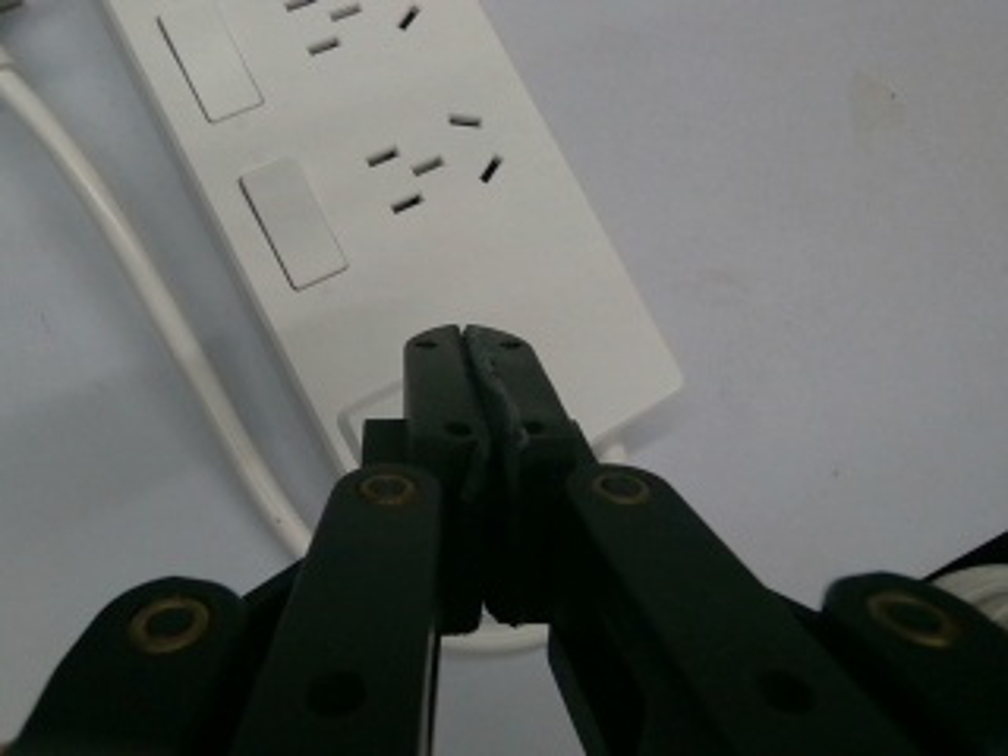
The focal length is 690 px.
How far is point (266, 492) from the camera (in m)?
0.160
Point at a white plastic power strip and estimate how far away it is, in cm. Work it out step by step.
Pixel: (411, 190)
Edge pixels: (243, 283), (545, 128)
Size in pixels = sqrt((545 - 243)^2 + (283 - 128)^2) = 339 px
Real size ≈ 8.4 cm
Depth = focal length * real size / size in pixels = 690 * 8.4 / 339 = 17.1 cm
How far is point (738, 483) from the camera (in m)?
0.194
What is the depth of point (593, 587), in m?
0.068
